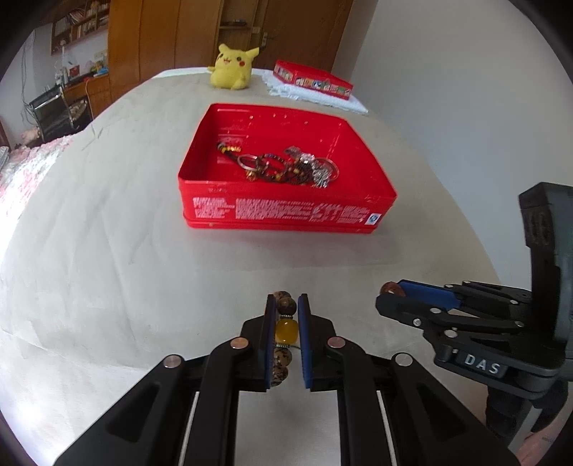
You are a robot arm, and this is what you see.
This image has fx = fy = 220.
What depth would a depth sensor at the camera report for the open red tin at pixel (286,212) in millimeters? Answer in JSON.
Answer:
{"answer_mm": 232}
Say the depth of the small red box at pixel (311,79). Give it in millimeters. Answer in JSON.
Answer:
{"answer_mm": 579}
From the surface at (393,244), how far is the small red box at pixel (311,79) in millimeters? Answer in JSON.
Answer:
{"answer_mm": 627}
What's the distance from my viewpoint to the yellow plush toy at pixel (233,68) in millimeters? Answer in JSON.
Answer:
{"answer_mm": 479}
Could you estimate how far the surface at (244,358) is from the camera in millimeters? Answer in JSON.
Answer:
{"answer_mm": 73}
